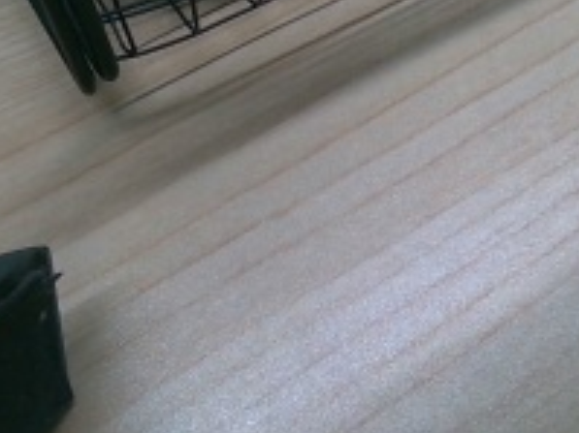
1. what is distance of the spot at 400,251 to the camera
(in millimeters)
Somewhere near 112 mm.
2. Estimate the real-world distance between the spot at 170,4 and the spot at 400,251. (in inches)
~2.9 in
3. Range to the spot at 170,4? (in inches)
The depth is 5.4 in.
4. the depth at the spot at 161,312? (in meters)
About 0.107 m from the camera.
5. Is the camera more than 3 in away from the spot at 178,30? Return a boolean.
true
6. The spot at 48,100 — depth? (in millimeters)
It's 129 mm away.
